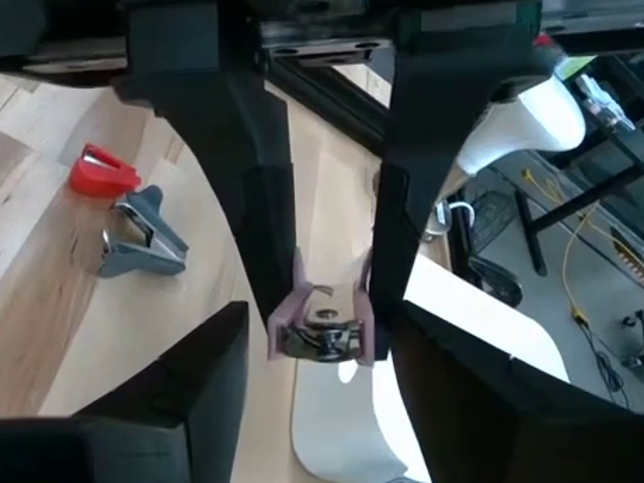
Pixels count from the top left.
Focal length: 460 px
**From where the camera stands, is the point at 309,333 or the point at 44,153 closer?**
The point at 309,333 is closest.

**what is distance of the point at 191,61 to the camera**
Somewhere near 8.9 centimetres.

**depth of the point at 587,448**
The camera is 4.9 centimetres from the point at 587,448.

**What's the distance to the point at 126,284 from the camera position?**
I'd say 25.1 centimetres.

